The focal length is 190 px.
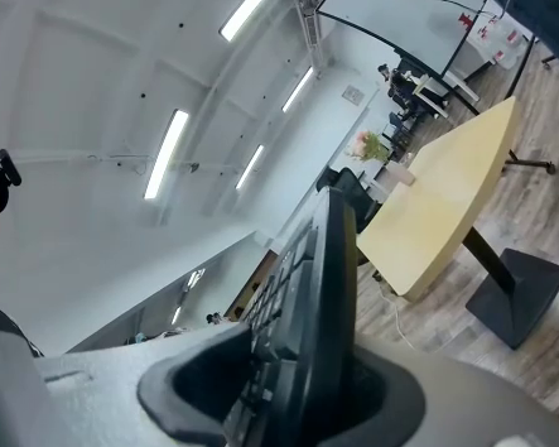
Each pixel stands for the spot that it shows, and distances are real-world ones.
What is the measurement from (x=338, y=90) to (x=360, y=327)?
5969 mm

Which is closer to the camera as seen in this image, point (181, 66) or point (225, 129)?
point (181, 66)

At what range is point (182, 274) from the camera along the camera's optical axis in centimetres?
347.0

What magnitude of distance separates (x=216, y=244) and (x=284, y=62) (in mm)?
4825

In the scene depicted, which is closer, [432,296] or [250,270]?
[432,296]

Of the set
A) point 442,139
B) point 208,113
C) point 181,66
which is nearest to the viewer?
point 442,139

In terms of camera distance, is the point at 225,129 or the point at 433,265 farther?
the point at 225,129

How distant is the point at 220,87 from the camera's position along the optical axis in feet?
9.73

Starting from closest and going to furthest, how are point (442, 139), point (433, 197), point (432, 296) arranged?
point (433, 197)
point (442, 139)
point (432, 296)

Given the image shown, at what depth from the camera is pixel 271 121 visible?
5.07 meters

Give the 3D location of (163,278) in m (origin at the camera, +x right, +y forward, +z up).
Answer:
(-2.167, 3.152, -1.005)

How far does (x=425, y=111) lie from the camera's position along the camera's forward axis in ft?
12.38

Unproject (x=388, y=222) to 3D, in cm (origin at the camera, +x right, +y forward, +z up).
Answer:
(43.5, 70.2, 0.5)

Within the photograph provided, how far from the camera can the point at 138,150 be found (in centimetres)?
252.3

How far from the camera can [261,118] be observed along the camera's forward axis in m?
4.50

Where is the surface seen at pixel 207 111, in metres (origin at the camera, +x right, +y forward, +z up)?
(-1.309, 3.103, 2.044)

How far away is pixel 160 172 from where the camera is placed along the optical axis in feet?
7.39

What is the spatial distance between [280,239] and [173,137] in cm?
443.2

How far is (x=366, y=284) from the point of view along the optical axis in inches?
81.81

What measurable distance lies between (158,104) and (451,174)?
3.47m

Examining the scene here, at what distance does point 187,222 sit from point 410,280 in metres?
4.93

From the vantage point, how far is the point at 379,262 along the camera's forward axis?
565mm

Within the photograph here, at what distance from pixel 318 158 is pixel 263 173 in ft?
5.67
